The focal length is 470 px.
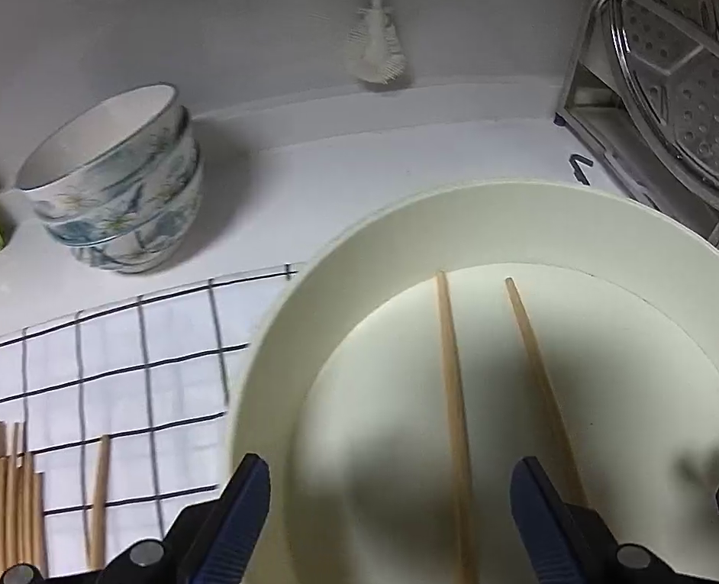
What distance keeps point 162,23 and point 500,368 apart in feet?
1.08

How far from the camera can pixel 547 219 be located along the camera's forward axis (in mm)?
245

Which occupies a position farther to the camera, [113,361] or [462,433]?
[113,361]

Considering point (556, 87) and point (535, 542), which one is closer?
point (535, 542)

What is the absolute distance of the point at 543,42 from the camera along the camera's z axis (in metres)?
0.37

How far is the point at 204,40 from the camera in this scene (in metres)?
0.31

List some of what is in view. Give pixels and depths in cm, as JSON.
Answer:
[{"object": "white brush", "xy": [377, 39], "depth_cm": 32.4}, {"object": "checked cloth", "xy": [87, 382], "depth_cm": 24.7}, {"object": "cream round plate", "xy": [659, 260], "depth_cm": 23.3}]

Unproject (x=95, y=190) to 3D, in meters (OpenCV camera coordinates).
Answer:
(-0.144, -0.058, 0.222)

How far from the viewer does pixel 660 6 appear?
0.24 m

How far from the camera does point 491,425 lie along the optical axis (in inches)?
8.22

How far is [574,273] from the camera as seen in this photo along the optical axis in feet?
0.86

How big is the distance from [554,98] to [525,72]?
45mm

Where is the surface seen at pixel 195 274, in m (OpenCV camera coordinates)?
(-0.111, -0.014, 0.305)

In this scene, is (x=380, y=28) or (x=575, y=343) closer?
(x=575, y=343)

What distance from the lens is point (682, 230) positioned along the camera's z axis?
0.703 ft

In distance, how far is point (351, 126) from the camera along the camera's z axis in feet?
1.28

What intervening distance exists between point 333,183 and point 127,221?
16.5cm

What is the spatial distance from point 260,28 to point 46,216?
8.03 inches
